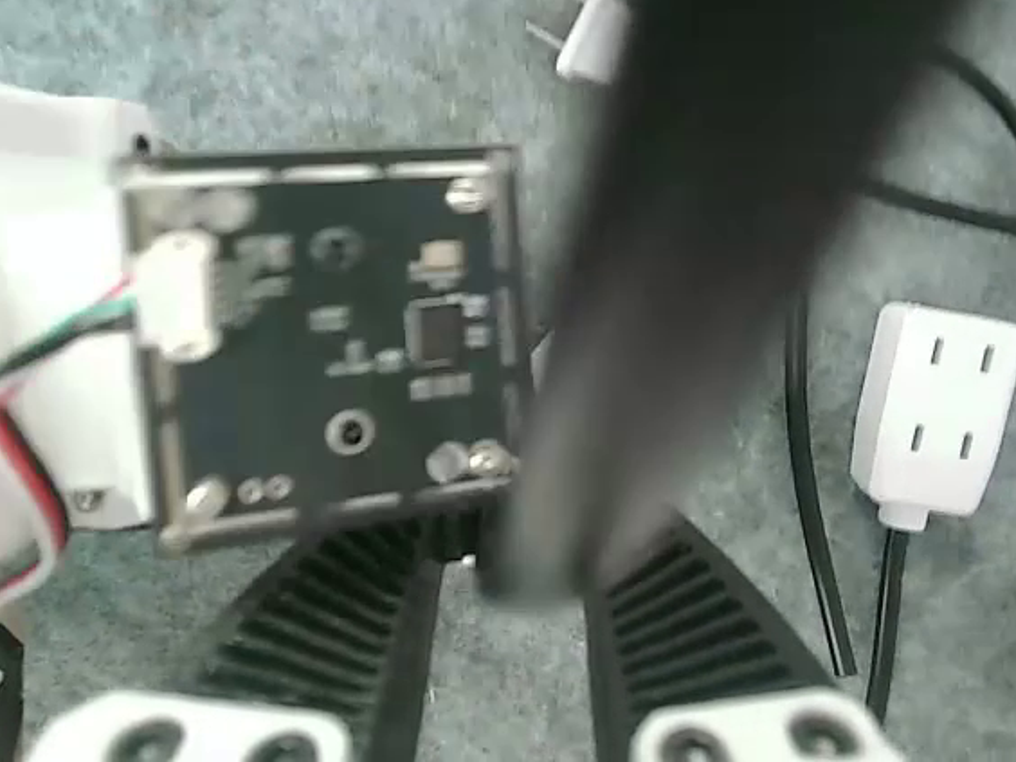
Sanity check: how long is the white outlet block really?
5.6 centimeters end to end.

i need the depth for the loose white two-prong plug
Its depth is about 20.1 centimeters.

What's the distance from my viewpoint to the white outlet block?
I'd say 19.6 centimeters.

